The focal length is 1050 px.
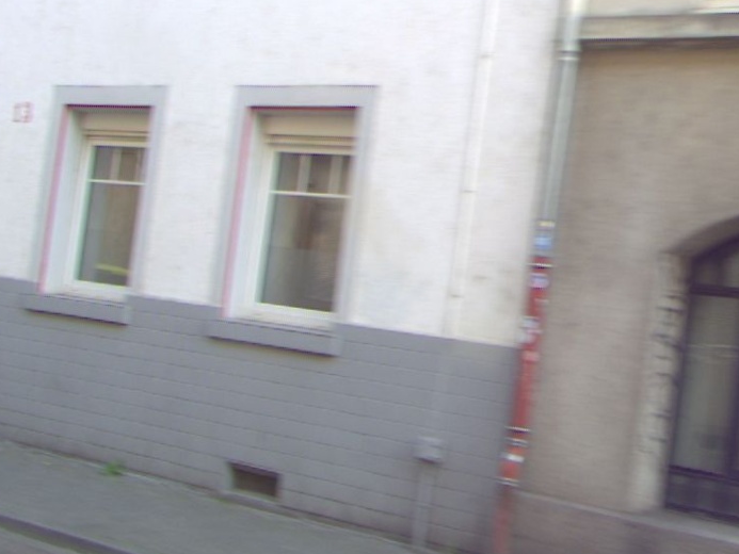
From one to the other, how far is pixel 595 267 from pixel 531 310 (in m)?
0.49

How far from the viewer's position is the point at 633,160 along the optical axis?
6.56m

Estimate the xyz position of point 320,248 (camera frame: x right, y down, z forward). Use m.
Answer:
(-0.51, -0.32, 12.76)

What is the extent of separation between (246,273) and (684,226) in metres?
3.82

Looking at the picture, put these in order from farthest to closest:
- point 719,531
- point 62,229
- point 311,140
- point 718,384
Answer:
point 62,229 > point 311,140 > point 718,384 > point 719,531

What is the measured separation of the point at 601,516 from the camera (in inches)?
249

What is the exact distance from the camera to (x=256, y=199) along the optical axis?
8.82 metres

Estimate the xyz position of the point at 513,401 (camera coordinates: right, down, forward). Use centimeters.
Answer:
(94, 78, 682)

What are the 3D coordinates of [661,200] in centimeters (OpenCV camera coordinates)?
(181, -47, 639)

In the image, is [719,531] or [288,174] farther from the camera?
[288,174]

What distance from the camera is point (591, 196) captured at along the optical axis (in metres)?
6.72

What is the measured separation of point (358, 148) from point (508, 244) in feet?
4.81

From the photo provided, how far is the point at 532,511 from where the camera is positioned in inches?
262

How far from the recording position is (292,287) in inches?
941

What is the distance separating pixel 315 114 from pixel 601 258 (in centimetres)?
274

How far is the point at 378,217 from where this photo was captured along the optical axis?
781cm

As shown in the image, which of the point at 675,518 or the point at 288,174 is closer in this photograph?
the point at 675,518

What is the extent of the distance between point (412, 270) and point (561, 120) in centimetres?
151

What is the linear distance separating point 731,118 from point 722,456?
2.04 meters

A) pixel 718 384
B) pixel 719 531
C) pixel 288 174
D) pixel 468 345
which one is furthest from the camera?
pixel 288 174

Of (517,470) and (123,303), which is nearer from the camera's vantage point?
(517,470)

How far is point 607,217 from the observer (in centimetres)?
666

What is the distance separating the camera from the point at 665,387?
649 cm
